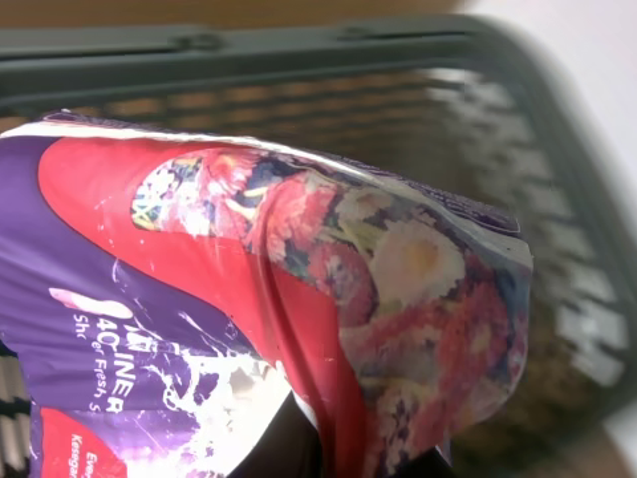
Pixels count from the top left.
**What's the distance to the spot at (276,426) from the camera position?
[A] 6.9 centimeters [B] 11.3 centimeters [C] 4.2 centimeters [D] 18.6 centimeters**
[A] 6.9 centimeters

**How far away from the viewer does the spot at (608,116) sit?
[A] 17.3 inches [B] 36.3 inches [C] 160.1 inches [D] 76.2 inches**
[A] 17.3 inches

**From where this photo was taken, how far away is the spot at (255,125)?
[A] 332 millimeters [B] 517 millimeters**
[A] 332 millimeters

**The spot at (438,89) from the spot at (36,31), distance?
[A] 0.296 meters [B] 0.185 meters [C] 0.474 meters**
[A] 0.296 meters

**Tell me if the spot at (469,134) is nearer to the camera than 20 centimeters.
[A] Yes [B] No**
[B] No

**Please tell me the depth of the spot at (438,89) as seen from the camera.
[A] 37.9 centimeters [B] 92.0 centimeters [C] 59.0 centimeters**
[A] 37.9 centimeters

